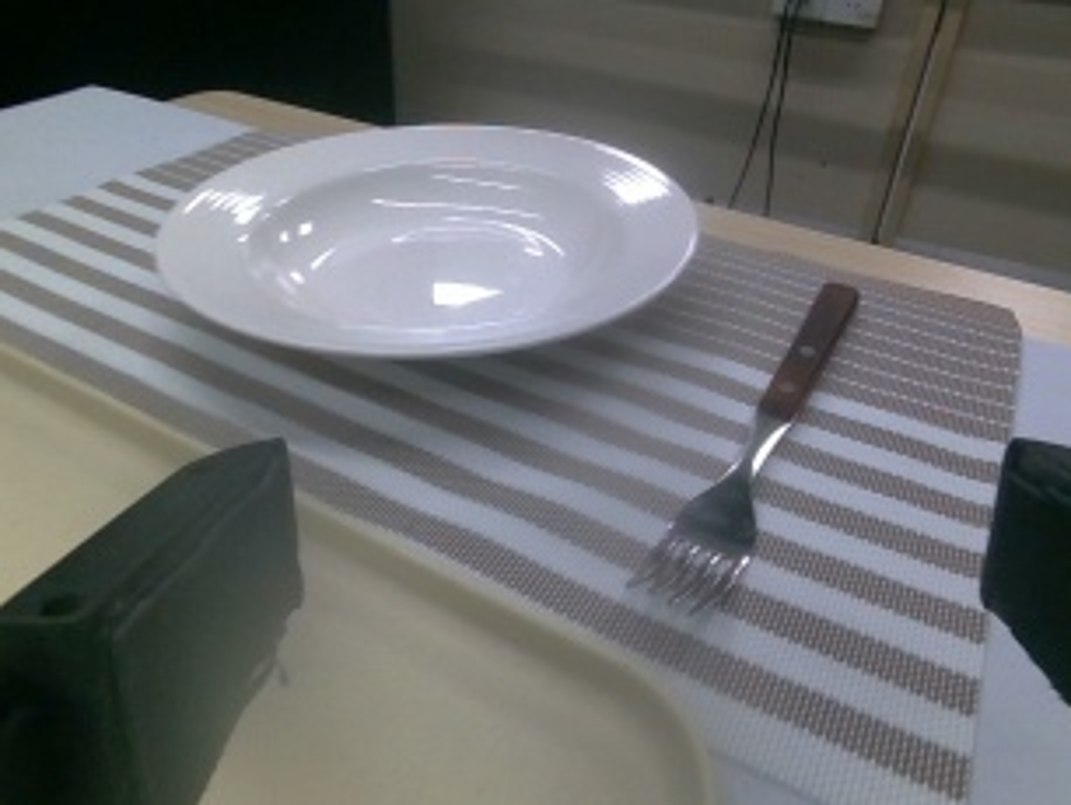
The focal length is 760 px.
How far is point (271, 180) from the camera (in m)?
0.339
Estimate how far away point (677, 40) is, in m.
1.358
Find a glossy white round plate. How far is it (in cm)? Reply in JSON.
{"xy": [428, 239], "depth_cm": 34.8}
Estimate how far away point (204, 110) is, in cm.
54.1
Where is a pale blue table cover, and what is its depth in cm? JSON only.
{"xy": [8, 141], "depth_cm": 45.3}
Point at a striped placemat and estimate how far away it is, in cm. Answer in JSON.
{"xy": [883, 579], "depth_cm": 20.7}
